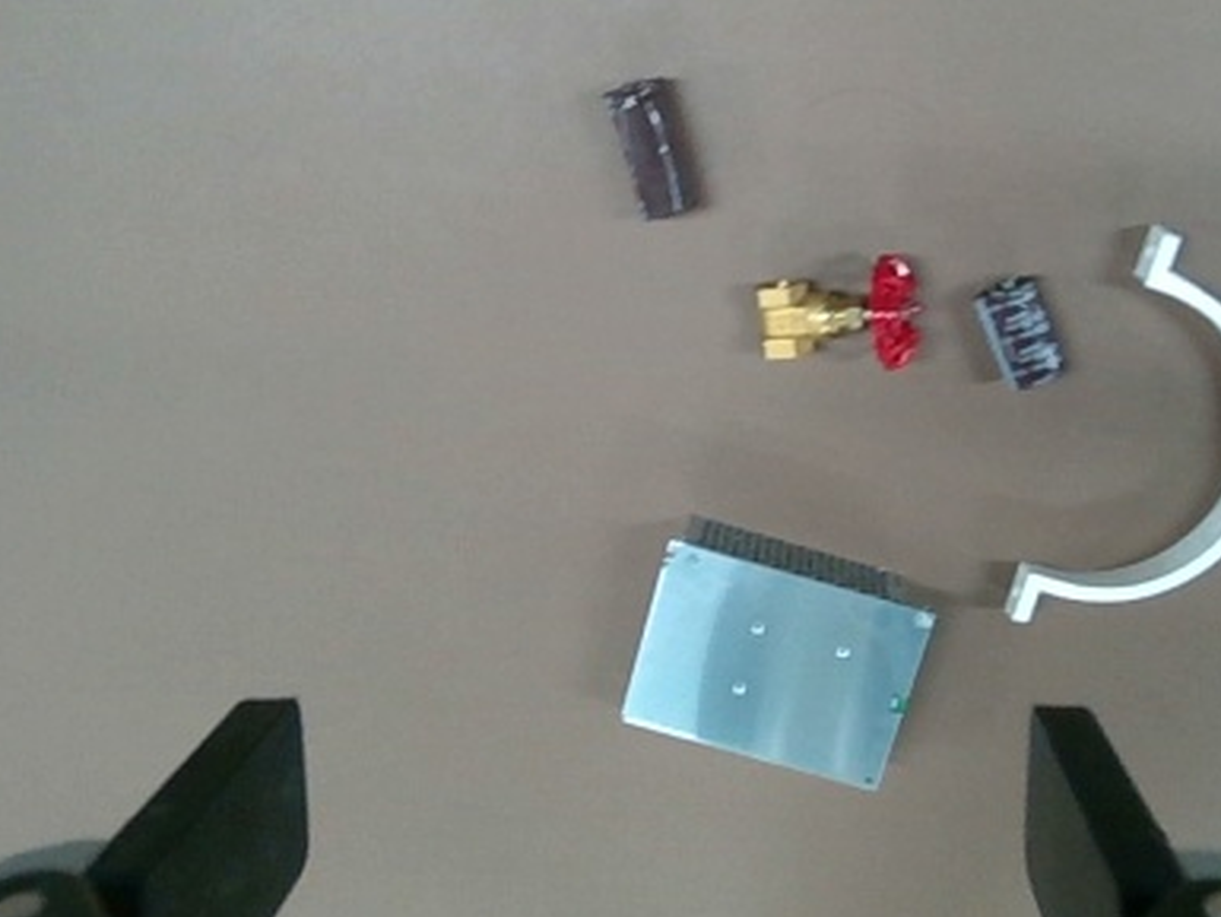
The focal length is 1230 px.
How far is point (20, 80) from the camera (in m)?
0.59
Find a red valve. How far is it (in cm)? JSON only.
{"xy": [892, 303], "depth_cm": 54.8}
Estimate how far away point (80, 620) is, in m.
0.65
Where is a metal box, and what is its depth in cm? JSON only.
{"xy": [778, 658], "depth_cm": 58.6}
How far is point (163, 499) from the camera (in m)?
0.63
